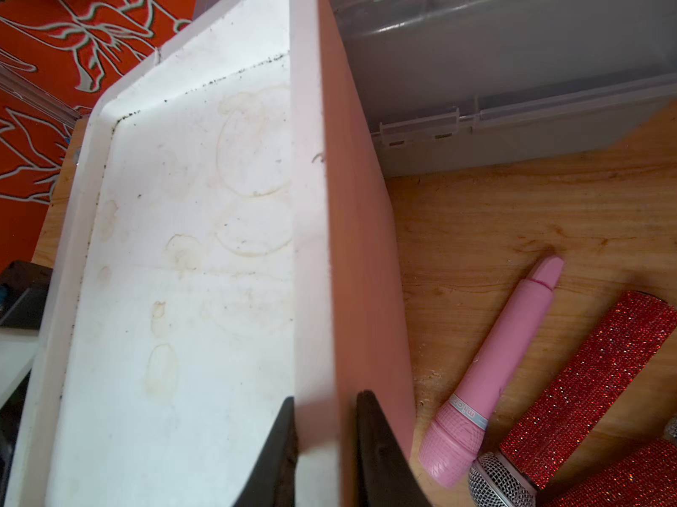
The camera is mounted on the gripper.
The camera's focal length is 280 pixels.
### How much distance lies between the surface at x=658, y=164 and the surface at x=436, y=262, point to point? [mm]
Approximately 238 mm.

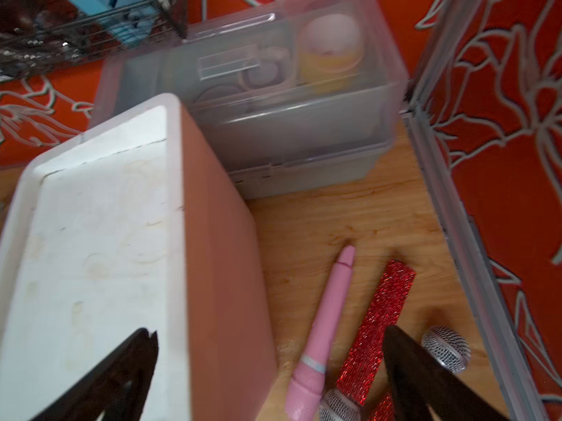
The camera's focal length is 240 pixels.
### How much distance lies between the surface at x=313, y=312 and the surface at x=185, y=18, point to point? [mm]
Approximately 405 mm.

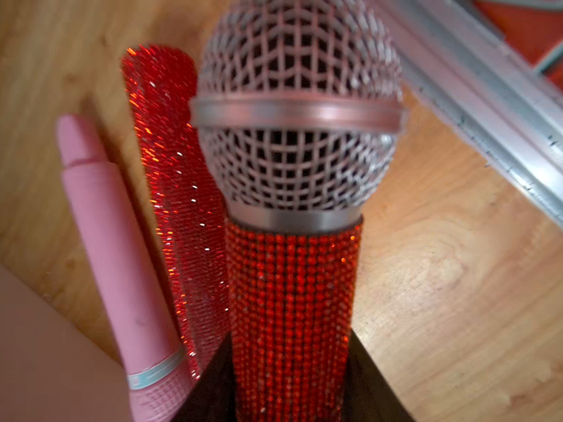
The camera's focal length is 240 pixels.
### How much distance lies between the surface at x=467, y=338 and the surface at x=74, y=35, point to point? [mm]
Approximately 327 mm.

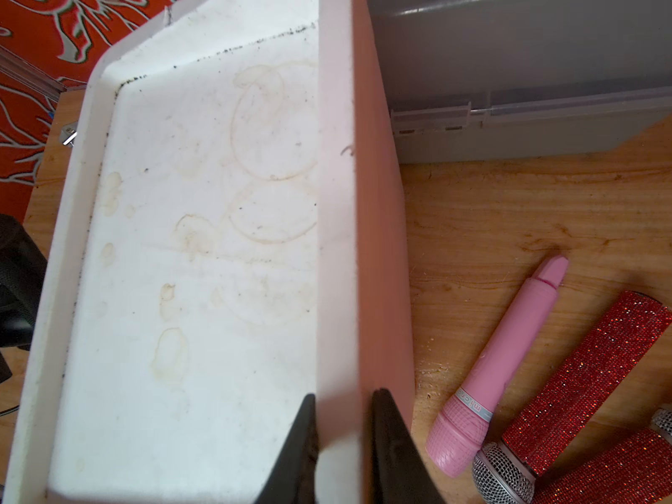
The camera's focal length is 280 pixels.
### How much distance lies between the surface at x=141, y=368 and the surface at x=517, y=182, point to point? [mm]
Approximately 386 mm.

